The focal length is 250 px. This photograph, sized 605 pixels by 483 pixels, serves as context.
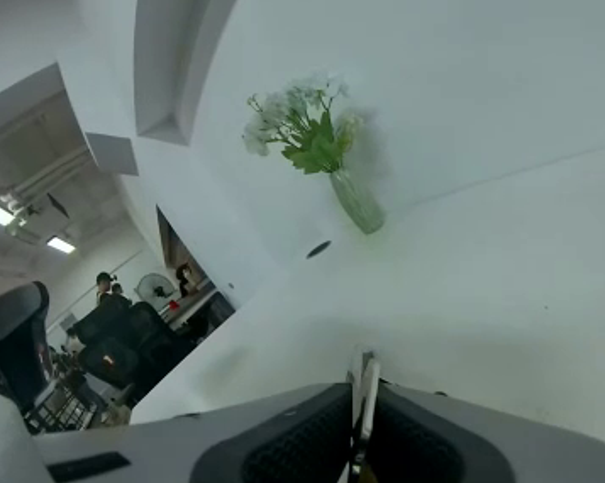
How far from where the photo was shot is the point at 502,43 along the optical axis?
0.20 m

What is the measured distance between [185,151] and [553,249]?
1.26 meters

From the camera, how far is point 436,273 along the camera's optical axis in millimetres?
226

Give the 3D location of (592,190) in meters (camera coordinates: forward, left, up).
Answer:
(0.144, -0.268, 0.056)

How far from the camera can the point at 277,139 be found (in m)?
0.38

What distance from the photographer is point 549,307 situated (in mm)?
108

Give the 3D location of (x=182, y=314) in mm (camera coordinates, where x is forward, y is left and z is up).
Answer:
(1760, 861, -495)

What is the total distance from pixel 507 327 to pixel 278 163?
657mm

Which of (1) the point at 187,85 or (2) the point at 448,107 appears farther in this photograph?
(1) the point at 187,85

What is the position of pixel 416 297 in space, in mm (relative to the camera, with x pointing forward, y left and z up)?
(217, -104, -52)

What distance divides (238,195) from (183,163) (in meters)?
0.32

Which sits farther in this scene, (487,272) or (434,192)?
(434,192)

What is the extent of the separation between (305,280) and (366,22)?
441mm

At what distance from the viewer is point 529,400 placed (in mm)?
79

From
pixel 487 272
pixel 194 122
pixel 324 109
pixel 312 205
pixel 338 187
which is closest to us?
pixel 487 272

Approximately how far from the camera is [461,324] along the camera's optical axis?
15.3 cm

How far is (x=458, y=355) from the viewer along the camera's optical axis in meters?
0.14

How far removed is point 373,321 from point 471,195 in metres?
0.24

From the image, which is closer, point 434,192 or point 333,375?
point 333,375

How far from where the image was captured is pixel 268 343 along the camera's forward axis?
13.59 inches

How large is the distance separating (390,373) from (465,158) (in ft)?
1.08

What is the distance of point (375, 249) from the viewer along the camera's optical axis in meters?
0.38

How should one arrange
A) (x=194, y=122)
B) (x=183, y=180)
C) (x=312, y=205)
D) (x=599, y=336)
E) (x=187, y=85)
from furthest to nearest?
(x=183, y=180), (x=194, y=122), (x=187, y=85), (x=312, y=205), (x=599, y=336)
